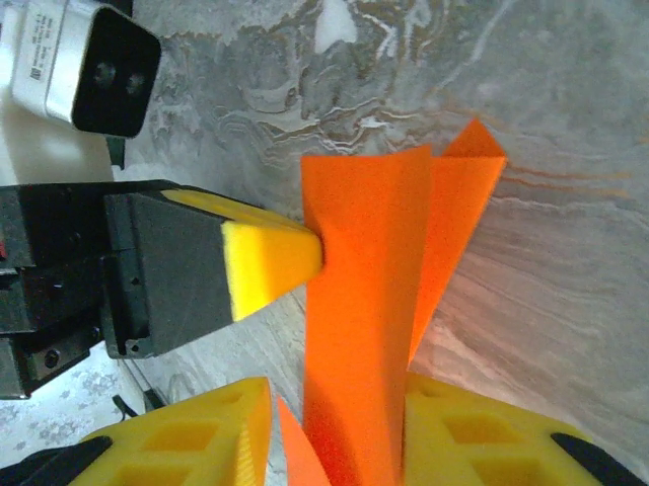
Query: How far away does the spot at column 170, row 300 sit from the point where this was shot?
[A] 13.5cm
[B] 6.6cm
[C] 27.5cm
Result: A
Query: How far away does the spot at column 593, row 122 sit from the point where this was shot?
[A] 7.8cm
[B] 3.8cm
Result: A
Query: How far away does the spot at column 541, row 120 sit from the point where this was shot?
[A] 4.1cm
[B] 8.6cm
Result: B
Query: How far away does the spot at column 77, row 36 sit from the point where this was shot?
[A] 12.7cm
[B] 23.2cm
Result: A
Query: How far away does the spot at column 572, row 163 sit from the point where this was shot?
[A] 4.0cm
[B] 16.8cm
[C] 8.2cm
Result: C
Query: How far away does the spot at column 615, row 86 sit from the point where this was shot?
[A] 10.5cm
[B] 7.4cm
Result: B
